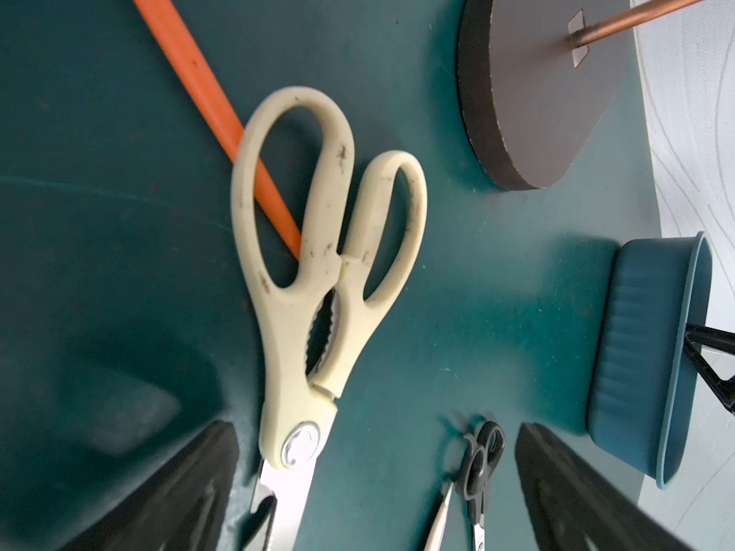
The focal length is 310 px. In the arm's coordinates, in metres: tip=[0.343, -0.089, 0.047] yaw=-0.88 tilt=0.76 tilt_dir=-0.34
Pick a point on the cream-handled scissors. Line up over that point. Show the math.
Cream-handled scissors: at (297, 406)
Going straight down, the gripper lands at: (334, 405)
Gap right in the image ≈ -0.015 m
Gap up in the image ≈ 0.005 m
Image right, in the arm's axes = (cos(yaw), sin(yaw)) = (cos(-0.88), sin(-0.88)) = (0.637, -0.771)
Image up, in the arm's axes = (-sin(yaw), cos(yaw)) = (0.771, 0.637)
Move = gap right * image right + gap up * image up = -0.015 * (0.637, -0.771) + 0.005 * (0.771, 0.637) = (-0.006, 0.015) m
New position = tip + move = (0.343, -0.089) + (-0.006, 0.015) = (0.337, -0.074) m
Length of the move = sqrt((-0.006)^2 + 0.015^2) = 0.016 m
Lined up before moving (within 0.02 m)? 0.016 < 0.02, so yes
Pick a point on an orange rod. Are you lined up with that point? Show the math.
Orange rod: at (215, 102)
Going straight down, the gripper lands at: (334, 405)
Gap right in the image ≈ -0.035 m
Gap up in the image ≈ 0.095 m
Image right, in the arm's axes = (cos(yaw), sin(yaw)) = (cos(-0.88), sin(-0.88)) = (0.637, -0.771)
Image up, in the arm's axes = (-sin(yaw), cos(yaw)) = (0.771, 0.637)
Move = gap right * image right + gap up * image up = -0.035 * (0.637, -0.771) + 0.095 * (0.771, 0.637) = (0.051, 0.087) m
New position = tip + move = (0.343, -0.089) + (0.051, 0.087) = (0.394, -0.002) m
Length of the move = sqrt(0.051^2 + 0.087^2) = 0.101 m
Lined up (within 0.02 m)? 0.101 >= 0.02, so no
